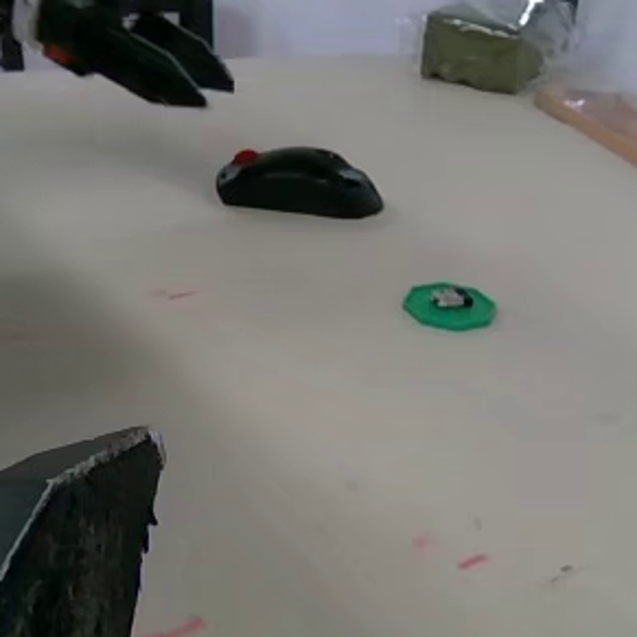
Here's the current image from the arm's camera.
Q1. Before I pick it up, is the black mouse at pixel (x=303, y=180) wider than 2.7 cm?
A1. yes

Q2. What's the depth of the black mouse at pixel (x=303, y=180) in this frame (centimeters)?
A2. 52.5

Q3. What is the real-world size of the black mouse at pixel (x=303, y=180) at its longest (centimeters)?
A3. 9.5

